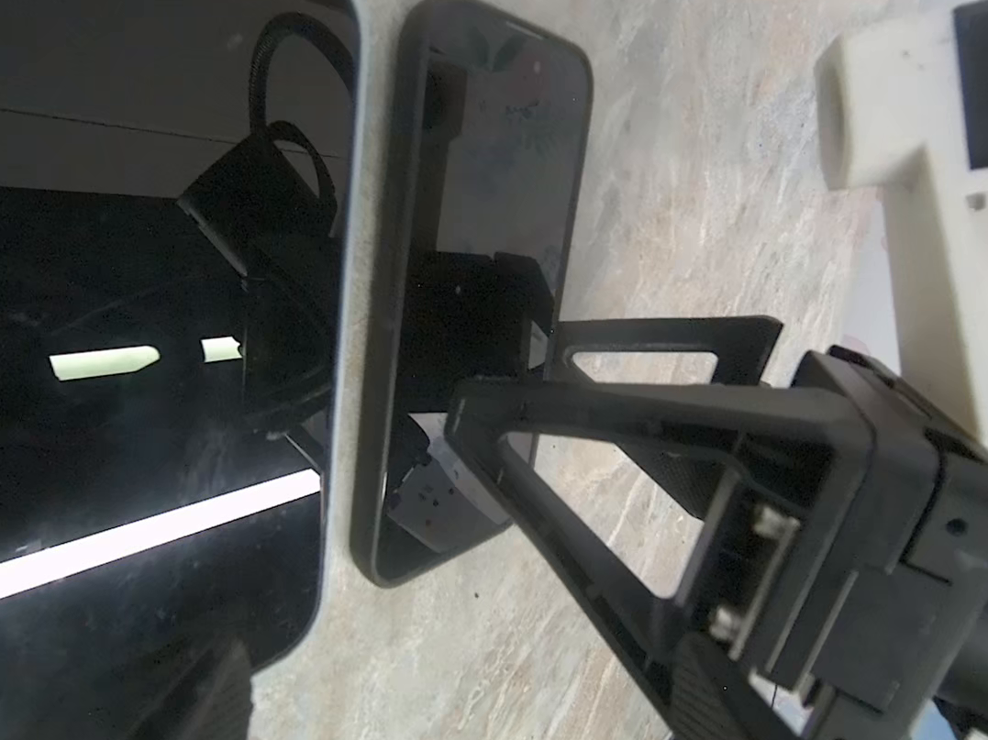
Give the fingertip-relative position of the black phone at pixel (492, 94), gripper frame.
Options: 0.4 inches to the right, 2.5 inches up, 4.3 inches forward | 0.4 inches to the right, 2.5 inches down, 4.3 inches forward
0.4 inches to the right, 2.5 inches up, 4.3 inches forward
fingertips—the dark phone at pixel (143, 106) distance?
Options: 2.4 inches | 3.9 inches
3.9 inches
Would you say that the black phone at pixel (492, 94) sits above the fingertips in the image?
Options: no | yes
yes
